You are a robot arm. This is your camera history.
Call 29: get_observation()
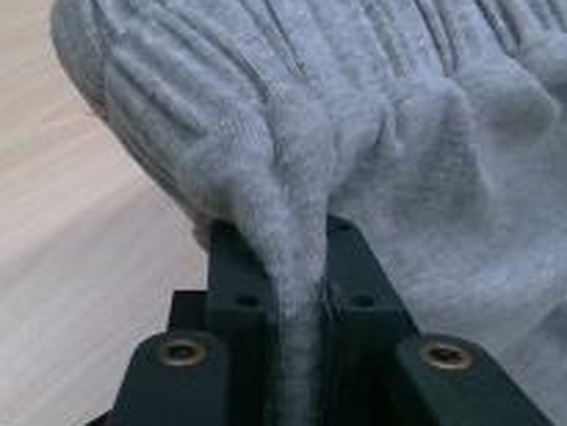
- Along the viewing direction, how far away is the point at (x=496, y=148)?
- That's 12.5 cm.
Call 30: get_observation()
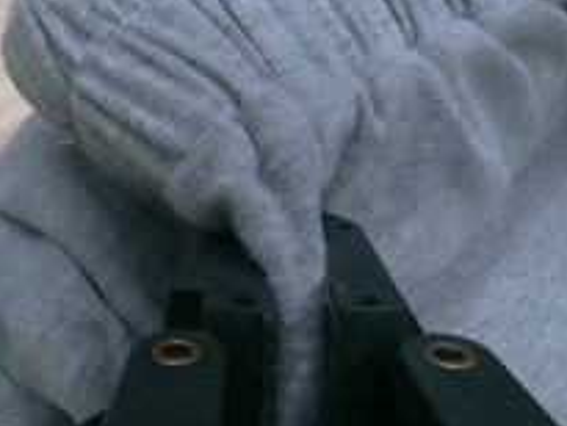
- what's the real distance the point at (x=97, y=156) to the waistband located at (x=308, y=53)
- About 3.9 cm.
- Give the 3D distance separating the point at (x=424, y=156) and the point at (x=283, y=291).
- Approximately 4.5 cm.
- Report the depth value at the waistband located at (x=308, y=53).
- Depth: 10.1 cm.
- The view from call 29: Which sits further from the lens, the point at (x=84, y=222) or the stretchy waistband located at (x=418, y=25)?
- The point at (x=84, y=222) is deeper.
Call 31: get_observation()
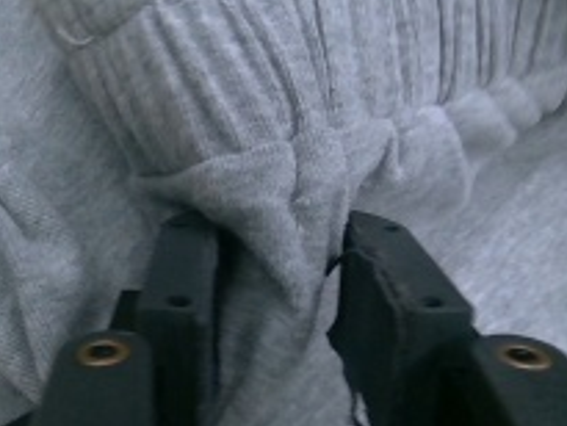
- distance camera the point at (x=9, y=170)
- The point at (x=9, y=170) sits about 9.8 cm away.
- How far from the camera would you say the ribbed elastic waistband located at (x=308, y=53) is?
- Maybe 9.7 cm.
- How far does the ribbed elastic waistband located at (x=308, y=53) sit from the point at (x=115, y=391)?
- About 6.1 cm.
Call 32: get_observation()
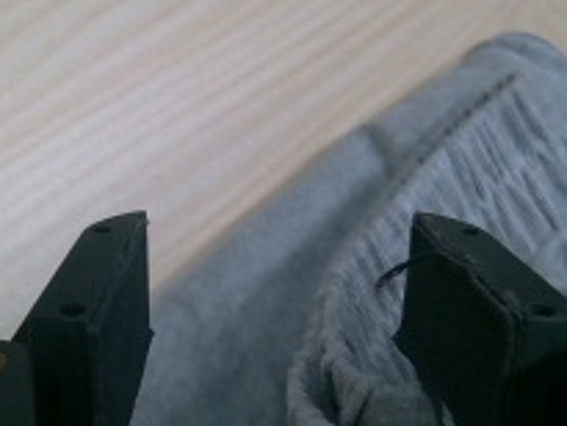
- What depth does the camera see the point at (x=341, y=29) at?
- The camera is 24.1 cm from the point at (x=341, y=29).
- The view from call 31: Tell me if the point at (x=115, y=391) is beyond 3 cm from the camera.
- yep
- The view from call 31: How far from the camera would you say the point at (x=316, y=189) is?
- Close to 9.3 cm.
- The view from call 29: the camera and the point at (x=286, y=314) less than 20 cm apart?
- yep
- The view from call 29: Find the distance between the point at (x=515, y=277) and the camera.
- The depth is 13.6 cm.
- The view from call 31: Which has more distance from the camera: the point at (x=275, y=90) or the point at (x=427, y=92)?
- The farther one is the point at (x=427, y=92).
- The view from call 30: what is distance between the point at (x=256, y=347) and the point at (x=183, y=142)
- approx 3.2 cm
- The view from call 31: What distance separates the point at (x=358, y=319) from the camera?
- That's 8.7 cm.
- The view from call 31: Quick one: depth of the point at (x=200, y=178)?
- I'd estimate 9.0 cm.
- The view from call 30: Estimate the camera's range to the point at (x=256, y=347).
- Looks like 7.8 cm.
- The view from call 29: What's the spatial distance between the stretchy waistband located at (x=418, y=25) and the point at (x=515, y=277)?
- Roughly 5.8 cm.
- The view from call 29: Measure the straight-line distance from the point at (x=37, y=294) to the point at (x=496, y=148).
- About 17.1 cm apart.
